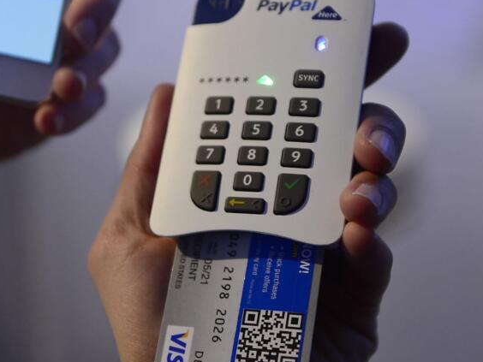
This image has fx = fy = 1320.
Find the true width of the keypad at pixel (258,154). Best guess: 4.6cm.
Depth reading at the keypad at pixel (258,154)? Its depth is about 45.4cm.
